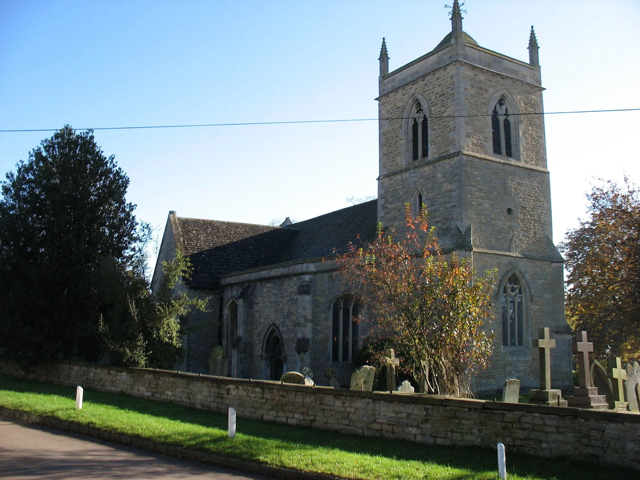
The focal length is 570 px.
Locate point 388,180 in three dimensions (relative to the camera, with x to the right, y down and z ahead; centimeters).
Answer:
(284, -246, 2358)

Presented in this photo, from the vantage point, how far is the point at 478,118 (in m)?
21.6

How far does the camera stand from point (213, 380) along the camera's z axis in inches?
538

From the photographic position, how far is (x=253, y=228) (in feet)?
109

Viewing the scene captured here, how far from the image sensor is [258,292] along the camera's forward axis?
83.5 ft

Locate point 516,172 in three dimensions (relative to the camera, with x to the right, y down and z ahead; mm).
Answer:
(7493, -2585, 21828)

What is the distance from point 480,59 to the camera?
22.1 m

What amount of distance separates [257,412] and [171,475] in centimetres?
435

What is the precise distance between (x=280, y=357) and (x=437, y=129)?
11.4 meters

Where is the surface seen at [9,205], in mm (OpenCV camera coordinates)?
(-12215, -1357, 22453)

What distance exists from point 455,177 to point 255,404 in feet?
38.7

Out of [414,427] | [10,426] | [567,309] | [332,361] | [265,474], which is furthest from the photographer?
[567,309]

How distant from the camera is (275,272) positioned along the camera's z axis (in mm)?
24344

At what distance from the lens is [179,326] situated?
18453 millimetres

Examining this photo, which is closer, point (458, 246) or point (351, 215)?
point (458, 246)

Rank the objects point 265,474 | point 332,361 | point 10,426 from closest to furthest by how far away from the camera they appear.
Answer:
point 265,474 → point 10,426 → point 332,361

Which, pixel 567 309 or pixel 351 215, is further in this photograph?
pixel 567 309

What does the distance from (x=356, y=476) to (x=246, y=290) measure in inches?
725

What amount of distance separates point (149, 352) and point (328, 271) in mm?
7832

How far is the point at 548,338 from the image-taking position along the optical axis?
1129cm

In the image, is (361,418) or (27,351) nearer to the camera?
(361,418)

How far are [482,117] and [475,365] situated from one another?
37.9 feet

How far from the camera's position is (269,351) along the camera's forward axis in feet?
81.5
